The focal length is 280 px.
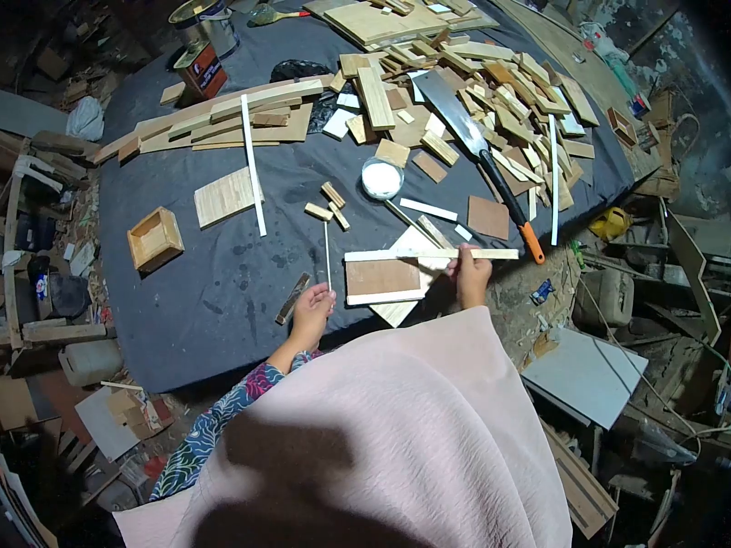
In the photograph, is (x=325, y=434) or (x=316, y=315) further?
(x=316, y=315)

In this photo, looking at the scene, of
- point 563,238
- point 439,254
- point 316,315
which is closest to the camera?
point 316,315

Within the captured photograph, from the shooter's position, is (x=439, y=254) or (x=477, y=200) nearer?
(x=439, y=254)

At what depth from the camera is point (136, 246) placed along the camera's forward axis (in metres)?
0.515

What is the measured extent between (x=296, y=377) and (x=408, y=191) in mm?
482

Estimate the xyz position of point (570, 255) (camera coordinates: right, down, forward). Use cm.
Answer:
(128.2, -11.7, 140.1)

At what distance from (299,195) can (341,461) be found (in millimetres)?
535

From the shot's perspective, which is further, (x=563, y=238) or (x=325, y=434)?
(x=563, y=238)

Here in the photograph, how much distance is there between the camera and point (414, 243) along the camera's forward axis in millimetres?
607

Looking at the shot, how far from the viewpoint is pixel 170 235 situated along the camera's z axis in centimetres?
51.6

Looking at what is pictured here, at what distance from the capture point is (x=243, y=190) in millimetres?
572

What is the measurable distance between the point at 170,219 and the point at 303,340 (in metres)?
0.433

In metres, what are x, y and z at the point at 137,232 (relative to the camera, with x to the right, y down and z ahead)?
(-0.548, -0.104, 0.506)

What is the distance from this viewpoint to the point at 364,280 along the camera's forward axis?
561 mm

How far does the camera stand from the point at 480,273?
0.446 meters

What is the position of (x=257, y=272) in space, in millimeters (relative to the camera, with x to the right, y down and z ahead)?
(-231, -3, 571)

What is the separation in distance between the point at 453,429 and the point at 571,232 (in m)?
1.737

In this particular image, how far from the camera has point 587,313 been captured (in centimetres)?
120.8

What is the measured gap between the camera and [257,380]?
365 mm

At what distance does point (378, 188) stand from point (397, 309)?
252 mm

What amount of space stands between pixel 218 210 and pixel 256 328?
28.2 centimetres

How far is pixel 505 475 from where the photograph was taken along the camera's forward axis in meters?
0.147

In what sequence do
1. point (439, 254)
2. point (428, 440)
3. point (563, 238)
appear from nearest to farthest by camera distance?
point (428, 440) < point (439, 254) < point (563, 238)
